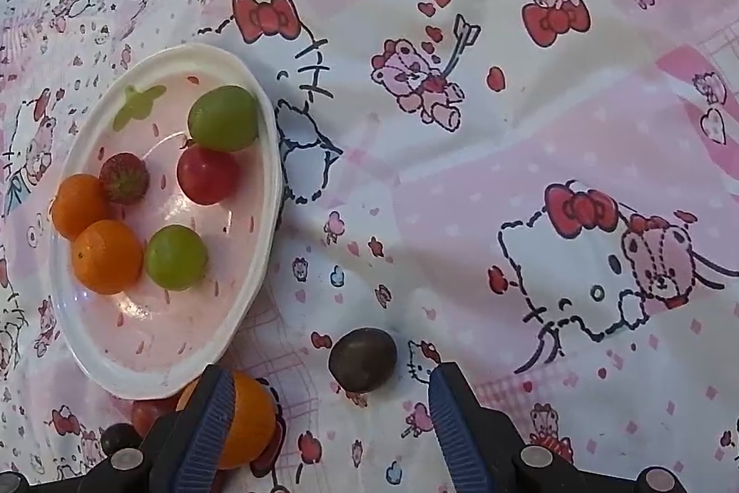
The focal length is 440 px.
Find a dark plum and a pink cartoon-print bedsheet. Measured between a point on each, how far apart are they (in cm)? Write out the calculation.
Dark plum: at (362, 359), depth ≈ 15.5 cm
Pink cartoon-print bedsheet: at (564, 145), depth ≈ 13.1 cm
Offset across the image ≈ 10.1 cm
Depth offset = 15.5 - 13.1 = 2.4 cm
Total distance = √(offset across the image² + depth offset²) = √(10.1² + 2.4²) = 10.4 cm
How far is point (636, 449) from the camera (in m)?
0.103
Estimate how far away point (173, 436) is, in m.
0.087
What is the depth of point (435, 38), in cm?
16.1
